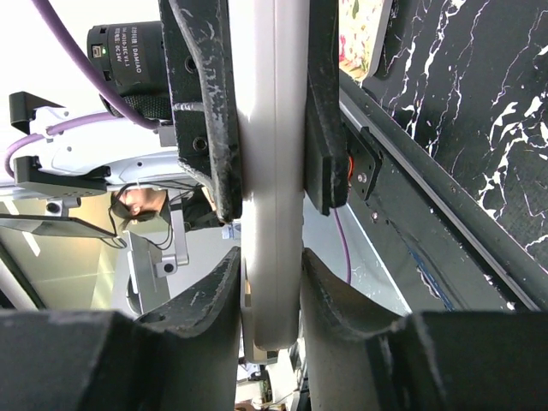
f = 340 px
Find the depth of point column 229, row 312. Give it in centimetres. 9.1
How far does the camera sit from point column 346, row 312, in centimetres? 7.6
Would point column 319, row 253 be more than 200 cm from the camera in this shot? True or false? false
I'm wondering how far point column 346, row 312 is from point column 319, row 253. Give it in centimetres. 62.7
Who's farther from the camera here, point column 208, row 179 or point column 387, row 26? point column 387, row 26
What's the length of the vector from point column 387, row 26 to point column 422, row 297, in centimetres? 31.4
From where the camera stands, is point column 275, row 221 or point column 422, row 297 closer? point column 275, row 221
